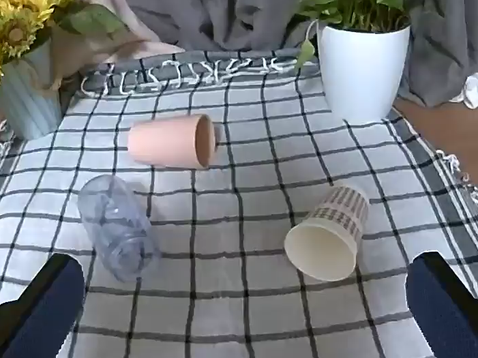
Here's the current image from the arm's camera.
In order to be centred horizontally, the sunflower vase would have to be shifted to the right.
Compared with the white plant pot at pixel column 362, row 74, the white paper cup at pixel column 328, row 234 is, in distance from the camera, closer.
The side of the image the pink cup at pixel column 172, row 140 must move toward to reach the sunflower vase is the left.
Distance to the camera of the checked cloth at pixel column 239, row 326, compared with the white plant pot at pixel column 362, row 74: closer.
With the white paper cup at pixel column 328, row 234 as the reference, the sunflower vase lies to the left in the picture.
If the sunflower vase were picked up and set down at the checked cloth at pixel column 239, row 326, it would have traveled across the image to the right.
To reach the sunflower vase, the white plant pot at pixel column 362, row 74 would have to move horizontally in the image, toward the left.
